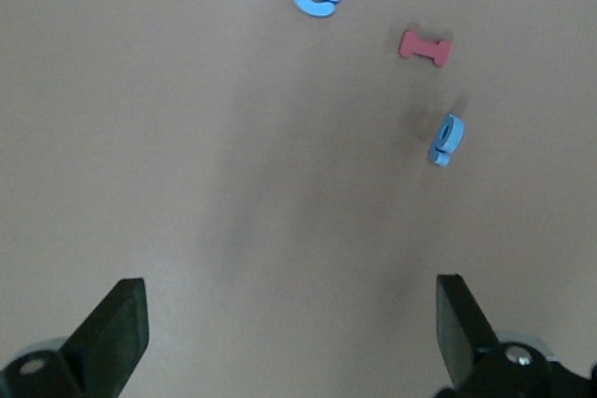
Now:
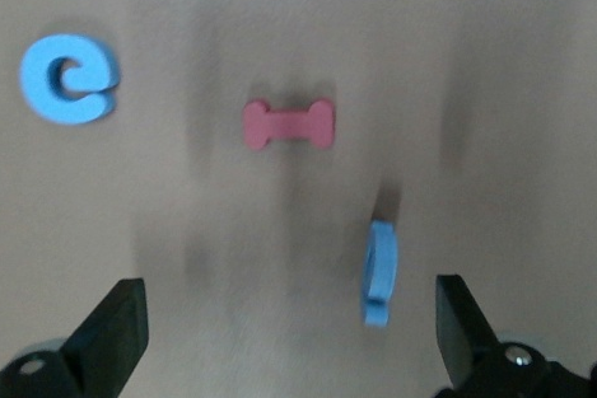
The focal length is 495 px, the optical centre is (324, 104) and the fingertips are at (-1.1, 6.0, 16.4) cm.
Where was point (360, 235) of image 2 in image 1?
[438, 120]
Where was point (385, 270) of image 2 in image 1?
[455, 136]
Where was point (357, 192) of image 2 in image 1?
[445, 96]
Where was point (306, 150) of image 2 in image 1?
[426, 65]
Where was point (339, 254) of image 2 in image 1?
[422, 128]
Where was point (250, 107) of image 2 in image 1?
[407, 33]
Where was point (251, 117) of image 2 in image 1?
[407, 38]
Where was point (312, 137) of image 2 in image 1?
[434, 58]
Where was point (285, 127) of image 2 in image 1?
[423, 49]
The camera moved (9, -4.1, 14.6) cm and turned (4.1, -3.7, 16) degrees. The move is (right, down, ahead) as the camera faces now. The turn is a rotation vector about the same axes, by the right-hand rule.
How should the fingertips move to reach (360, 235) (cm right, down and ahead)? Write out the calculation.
In image 1: (438, 120)
Lens distortion: small
With the camera's turn undone = (438, 120) rotated by (-4.1, 3.7, -16) degrees = (477, 118)
Parallax in x = 477 - 360 = 117 px
Pixels from centre = 477 - 324 = 153 px
Depth = (focal length * move right - pixels from centre * move ahead) / parallax = (495 * 9 - 153 * 14.6) / 117 = (4455 - 2233.8) / 117 = 2221.2 / 117 = 19.0 cm
Right of the camera = (x - centre x) * depth / focal length = (360 - 324) * 19.0 / 495 = 1.4 cm
Down from the camera = (y - centre y) * depth / focal length = (235 - 104) * 19.0 / 495 = 5.0 cm
Offset = (right, down, depth) - fingertips = (1.4, 5.0, 19.0) - (-1.1, 6.0, 16.4) = (2.5, -1.0, 2.6) cm
Between the fingers? no
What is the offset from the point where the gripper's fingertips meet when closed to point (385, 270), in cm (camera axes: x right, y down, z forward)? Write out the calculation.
In image 1: (455, 136)
Lens distortion: small
With the camera's turn undone = (455, 136) rotated by (-4.1, 3.7, -16) degrees = (499, 129)
Parallax in y = 129 - 270 = -141 px
Pixels from centre = 129 - 104 = 25 px
Depth = (focal length * move down - pixels from centre * move ahead) / parallax = (495 * (-4.1) - 25 * 14.6) / (-141) = (-2029.5 - 365) / (-141) = -2394.5 / (-141) = 17.0 cm
Right of the camera = (x - centre x) * depth / focal length = (385 - 324) * 17.0 / 495 = 2.1 cm
Down from the camera = (y - centre y) * depth / focal length = (270 - 104) * 17.0 / 495 = 5.7 cm
Offset = (right, down, depth) - fingertips = (2.1, 5.7, 17.0) - (-1.1, 6.0, 16.4) = (3.2, -0.3, 0.6) cm
Between the fingers? maybe
